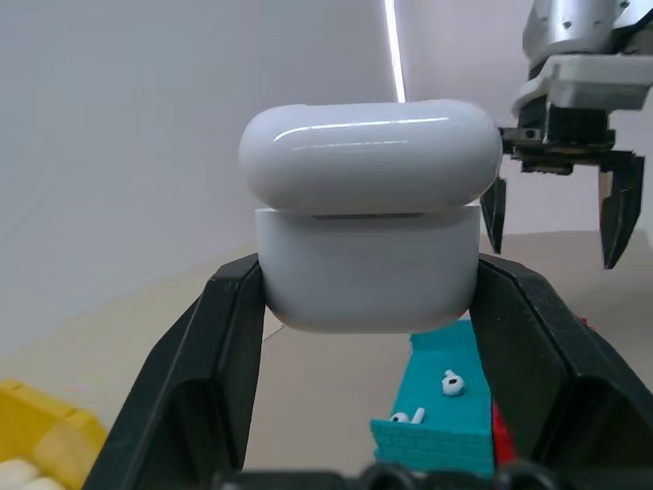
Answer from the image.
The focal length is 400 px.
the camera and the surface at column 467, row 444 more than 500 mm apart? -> No.
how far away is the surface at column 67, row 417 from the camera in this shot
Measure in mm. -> Roughly 237 mm.
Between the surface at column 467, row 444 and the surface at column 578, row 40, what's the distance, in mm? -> That's roughly 266 mm.
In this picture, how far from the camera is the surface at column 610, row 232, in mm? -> I'd estimate 246 mm.
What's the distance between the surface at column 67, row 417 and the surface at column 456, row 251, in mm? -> The distance is about 260 mm.
